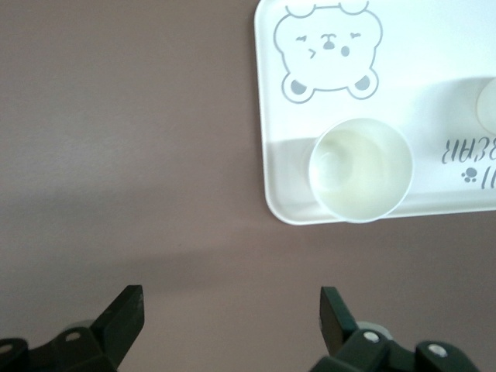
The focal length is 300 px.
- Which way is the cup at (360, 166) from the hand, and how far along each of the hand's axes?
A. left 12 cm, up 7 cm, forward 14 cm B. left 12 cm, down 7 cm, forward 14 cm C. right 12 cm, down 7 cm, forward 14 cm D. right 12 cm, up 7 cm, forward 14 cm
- D.
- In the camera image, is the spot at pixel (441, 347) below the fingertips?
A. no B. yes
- B.
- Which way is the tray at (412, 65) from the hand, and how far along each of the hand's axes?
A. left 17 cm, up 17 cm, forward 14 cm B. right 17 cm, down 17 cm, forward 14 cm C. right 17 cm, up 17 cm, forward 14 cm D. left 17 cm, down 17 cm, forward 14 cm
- C.
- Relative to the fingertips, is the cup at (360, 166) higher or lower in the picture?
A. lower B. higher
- B.
